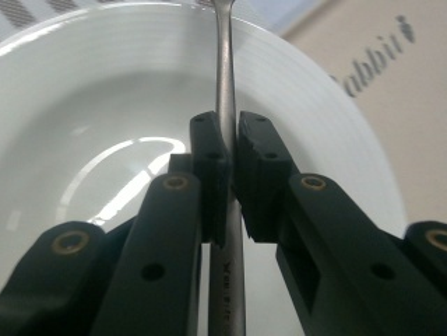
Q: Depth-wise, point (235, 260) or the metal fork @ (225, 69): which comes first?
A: point (235, 260)
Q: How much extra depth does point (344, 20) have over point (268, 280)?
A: around 0.046 m
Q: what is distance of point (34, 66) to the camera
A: around 0.123 m
